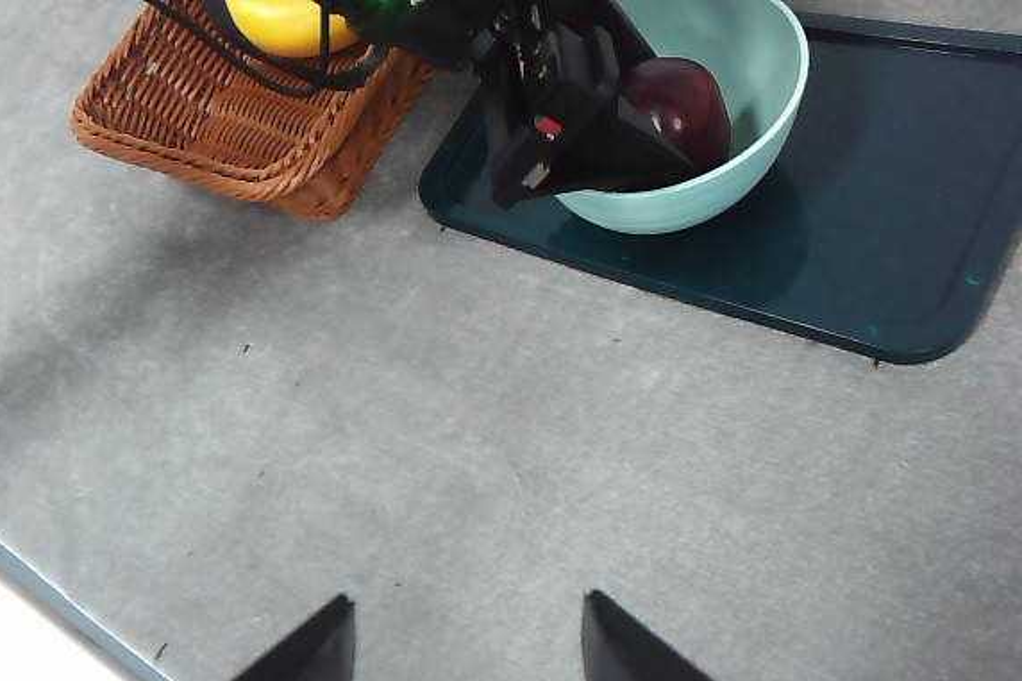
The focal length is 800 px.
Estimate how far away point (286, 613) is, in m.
0.36
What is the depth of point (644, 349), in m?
0.35
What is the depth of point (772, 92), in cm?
33.7
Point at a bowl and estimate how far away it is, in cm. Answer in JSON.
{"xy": [719, 177], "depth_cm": 30.7}
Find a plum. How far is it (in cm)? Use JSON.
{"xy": [683, 104], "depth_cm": 32.2}
